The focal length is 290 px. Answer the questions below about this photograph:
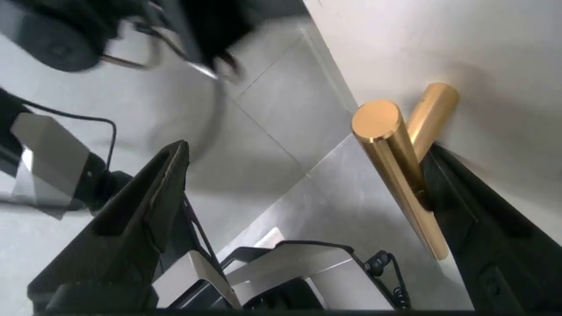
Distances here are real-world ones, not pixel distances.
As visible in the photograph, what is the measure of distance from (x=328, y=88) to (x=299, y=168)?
276 millimetres

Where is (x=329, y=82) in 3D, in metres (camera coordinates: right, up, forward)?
(0.126, 0.190, 0.737)

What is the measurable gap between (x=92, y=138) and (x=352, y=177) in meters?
0.672

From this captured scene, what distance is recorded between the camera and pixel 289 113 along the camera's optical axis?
755mm

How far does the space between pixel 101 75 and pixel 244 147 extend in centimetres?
35.7

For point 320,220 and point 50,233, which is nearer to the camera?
point 50,233

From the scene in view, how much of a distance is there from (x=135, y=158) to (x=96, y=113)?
0.135 m

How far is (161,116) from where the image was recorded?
23.95 inches

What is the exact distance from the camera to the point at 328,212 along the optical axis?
0.865m

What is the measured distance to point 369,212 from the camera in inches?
31.39

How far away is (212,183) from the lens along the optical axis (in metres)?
0.801

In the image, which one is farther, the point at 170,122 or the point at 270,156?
the point at 270,156

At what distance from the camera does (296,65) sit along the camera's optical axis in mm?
661

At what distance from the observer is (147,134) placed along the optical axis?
625 mm

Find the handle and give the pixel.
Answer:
(404, 175)

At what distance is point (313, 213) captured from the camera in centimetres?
89.3

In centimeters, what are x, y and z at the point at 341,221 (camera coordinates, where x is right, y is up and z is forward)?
(17.5, -18.6, 83.2)

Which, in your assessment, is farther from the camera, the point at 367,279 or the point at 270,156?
the point at 270,156
